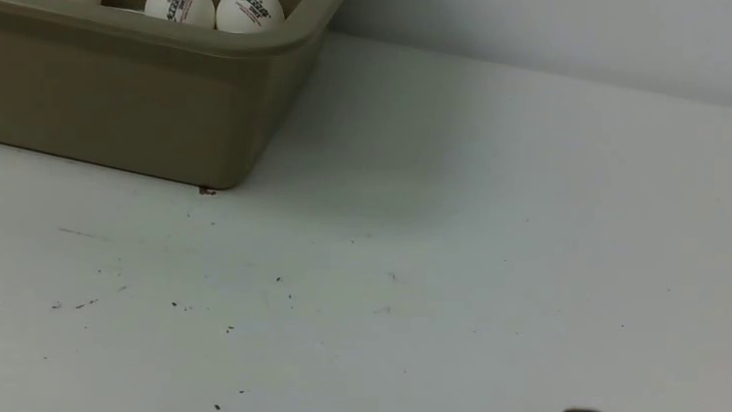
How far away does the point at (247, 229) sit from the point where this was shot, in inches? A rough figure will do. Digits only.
16
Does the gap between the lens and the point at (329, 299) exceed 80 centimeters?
No.
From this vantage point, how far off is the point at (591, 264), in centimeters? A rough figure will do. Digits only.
42
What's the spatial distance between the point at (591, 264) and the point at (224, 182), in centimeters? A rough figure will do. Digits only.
18
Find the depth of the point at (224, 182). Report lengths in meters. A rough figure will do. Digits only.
0.42
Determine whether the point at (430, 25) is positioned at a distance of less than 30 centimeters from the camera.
No.
